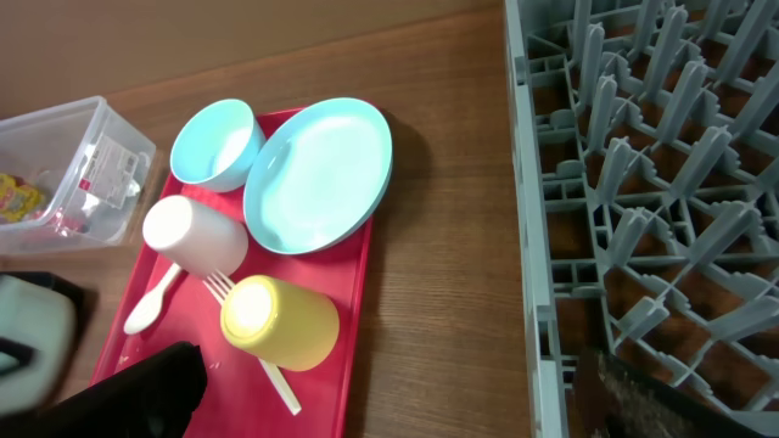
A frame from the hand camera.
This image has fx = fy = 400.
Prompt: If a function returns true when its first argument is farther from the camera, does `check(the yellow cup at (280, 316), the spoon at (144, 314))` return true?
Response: No.

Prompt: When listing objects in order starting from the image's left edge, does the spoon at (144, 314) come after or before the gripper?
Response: Before.

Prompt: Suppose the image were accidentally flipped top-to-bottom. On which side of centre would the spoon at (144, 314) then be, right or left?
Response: Left.

